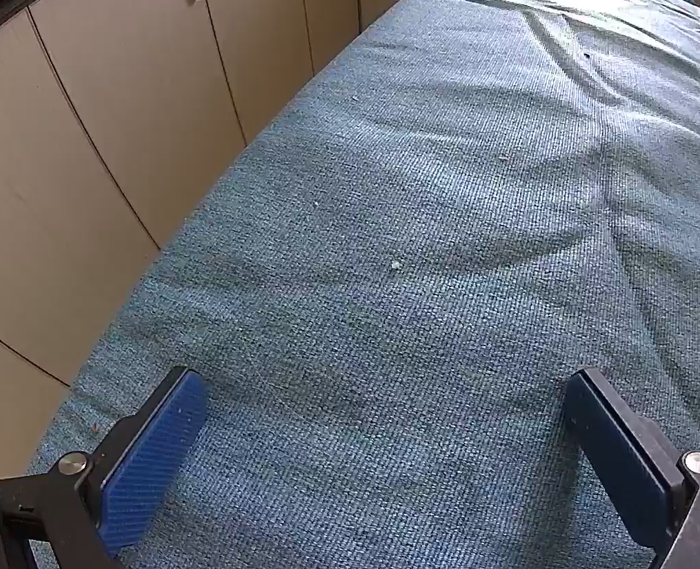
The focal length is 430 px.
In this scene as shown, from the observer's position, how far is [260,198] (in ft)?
0.498

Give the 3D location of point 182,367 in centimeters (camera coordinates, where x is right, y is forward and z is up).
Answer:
(-4.5, 10.7, -2.3)

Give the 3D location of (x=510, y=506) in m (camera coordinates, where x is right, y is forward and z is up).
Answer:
(0.040, 0.094, -0.059)

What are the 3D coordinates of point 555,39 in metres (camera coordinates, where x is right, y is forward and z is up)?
(0.128, 0.211, 0.153)

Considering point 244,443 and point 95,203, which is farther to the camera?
point 95,203

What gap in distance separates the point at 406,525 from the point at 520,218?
0.108m

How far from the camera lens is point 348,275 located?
0.133 m

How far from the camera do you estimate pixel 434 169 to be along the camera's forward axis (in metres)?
0.155

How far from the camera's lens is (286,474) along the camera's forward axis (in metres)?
0.103

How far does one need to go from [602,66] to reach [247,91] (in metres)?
1.021

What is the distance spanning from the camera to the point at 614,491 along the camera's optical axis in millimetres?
75

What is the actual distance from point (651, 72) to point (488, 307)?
21.8 centimetres

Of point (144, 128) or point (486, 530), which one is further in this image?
point (144, 128)

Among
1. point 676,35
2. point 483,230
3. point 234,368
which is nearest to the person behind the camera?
point 234,368

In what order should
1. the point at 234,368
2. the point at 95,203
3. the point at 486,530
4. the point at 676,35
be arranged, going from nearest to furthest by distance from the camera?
the point at 486,530
the point at 234,368
the point at 676,35
the point at 95,203

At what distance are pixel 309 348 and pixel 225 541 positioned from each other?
6.1cm

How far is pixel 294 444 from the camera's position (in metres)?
0.107

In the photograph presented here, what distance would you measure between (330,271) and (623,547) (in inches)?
4.85

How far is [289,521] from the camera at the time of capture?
96 millimetres

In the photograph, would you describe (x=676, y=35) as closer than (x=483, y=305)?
No

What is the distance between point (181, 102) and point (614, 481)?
38.64 inches

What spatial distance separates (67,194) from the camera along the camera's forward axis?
0.642 metres

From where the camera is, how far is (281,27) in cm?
103.7
